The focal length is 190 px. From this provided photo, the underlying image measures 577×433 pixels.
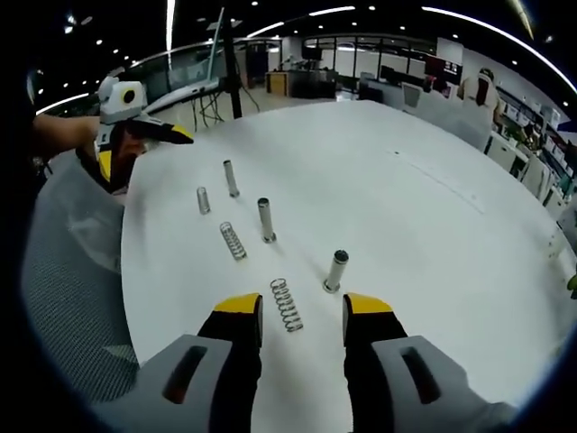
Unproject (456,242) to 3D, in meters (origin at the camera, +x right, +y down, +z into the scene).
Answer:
(0.245, 0.044, 0.213)

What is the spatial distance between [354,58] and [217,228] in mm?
6187

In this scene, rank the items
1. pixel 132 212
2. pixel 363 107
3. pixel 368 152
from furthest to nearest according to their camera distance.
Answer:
1. pixel 363 107
2. pixel 368 152
3. pixel 132 212

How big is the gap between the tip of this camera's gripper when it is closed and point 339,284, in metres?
0.07

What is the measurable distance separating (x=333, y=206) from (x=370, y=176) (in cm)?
11.9

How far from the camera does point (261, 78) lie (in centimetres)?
473.7

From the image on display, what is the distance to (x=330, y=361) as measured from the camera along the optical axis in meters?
0.13

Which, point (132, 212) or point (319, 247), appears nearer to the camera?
point (319, 247)

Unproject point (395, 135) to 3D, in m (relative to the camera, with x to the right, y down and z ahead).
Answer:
(0.320, -0.250, 0.521)

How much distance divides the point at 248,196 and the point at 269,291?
0.522ft

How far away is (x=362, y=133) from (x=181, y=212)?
0.51m

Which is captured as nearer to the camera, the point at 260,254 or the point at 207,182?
the point at 260,254

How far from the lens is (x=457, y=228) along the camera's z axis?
0.23 metres

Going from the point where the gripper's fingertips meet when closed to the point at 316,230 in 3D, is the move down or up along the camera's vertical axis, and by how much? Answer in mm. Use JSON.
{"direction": "up", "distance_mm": 40}

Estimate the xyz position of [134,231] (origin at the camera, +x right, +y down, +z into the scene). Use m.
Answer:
(-0.265, 0.030, 0.230)

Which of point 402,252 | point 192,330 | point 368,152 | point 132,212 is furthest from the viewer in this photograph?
point 368,152

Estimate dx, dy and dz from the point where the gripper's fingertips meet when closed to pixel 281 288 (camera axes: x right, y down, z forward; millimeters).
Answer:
(-18, 13, 56)

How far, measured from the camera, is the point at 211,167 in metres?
0.36

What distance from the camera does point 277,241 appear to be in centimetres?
22.5

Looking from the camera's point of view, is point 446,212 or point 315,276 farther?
point 446,212

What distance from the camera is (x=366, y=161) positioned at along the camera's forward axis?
0.37m

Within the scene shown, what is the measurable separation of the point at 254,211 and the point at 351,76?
19.931 ft

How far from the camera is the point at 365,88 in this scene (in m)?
3.54

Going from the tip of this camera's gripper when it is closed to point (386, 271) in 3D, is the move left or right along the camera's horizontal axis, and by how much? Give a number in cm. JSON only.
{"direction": "right", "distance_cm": 9.8}

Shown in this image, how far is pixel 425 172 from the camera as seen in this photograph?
0.36 metres

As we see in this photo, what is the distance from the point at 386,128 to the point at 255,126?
0.44 m

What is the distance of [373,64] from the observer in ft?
12.74
